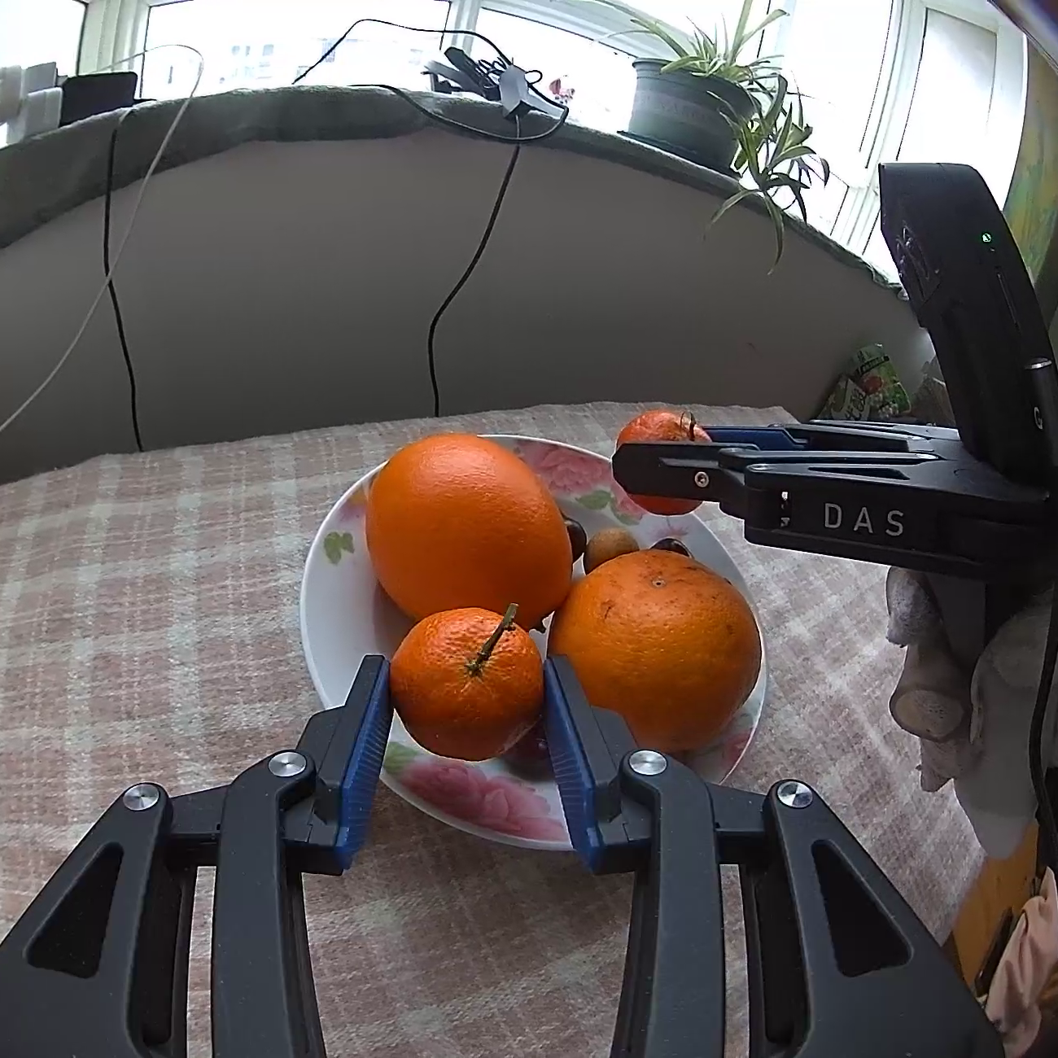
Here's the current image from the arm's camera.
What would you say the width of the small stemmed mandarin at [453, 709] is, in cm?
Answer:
3.4cm wide.
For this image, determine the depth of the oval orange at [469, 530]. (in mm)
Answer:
I'd estimate 145mm.
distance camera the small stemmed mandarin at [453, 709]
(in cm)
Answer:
About 10.2cm from the camera.
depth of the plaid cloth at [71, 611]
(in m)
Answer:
The depth is 0.164m.
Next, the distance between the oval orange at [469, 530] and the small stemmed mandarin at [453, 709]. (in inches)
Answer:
approx 2.3in
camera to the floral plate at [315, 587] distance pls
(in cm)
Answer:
I'd say 16.1cm.
